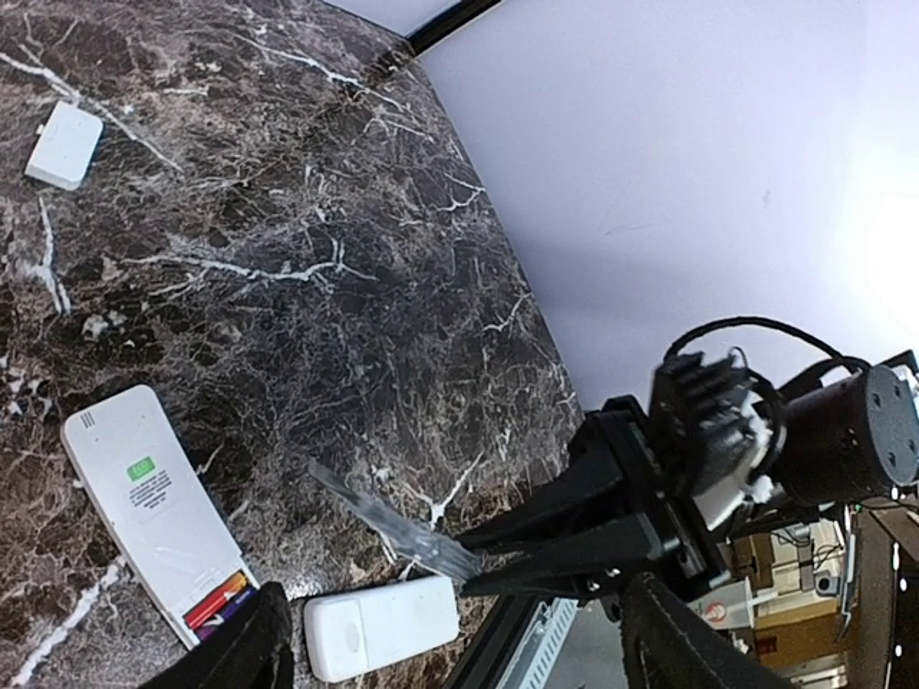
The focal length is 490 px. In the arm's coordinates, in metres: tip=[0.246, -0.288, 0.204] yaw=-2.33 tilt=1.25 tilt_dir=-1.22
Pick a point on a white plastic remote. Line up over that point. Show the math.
White plastic remote: pixel (368, 630)
Going straight down, the gripper lands at: (154, 595)
Error right in the picture ≈ 0.139 m
Error up in the picture ≈ -0.002 m
Picture right, in the arm's axes = (cos(yaw), sin(yaw)) = (cos(-2.33), sin(-2.33)) = (-0.688, -0.725)
Picture up, in the arm's axes = (-sin(yaw), cos(yaw)) = (0.725, -0.688)
Move = error right × picture right + error up × picture up = 0.139 × (-0.688, -0.725) + (-0.002) × (0.725, -0.688) = (-0.097, -0.099) m
Target = tip + move = (0.246, -0.288) + (-0.097, -0.099) = (0.149, -0.387) m
Distance to move = √((-0.097)² + (-0.099)²) = 0.139 m
Lined up before moving (within 0.02 m)? 0.139 ≥ 0.02, so no
